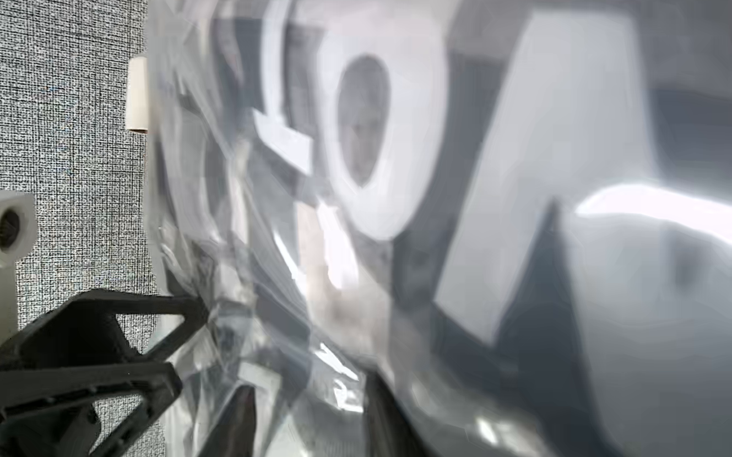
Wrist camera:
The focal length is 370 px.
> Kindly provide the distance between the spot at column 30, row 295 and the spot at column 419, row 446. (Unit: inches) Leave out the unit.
27.6
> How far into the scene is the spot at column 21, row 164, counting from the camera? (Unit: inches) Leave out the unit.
18.6
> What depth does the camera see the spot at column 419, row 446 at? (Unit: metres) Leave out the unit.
0.080
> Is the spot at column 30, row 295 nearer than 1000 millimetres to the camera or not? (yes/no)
yes
